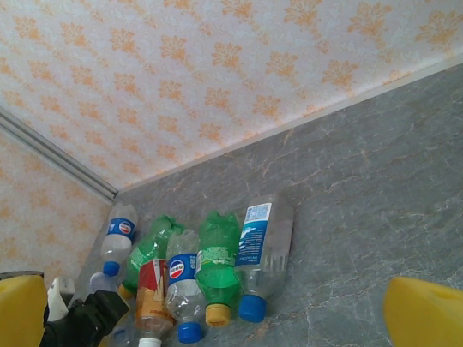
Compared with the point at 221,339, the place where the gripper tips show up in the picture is higher.
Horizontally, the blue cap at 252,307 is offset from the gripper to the right.
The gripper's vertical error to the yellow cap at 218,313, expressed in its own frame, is 26 cm down.
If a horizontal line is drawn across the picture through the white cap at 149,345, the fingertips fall above it.
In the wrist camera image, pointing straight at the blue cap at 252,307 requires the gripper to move down.
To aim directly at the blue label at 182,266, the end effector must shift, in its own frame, down.
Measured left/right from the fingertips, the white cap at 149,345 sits 9 cm to the left.
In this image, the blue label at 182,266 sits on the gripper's left.
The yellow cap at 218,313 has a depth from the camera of 40 cm.
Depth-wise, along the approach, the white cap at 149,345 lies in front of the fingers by 23 cm.
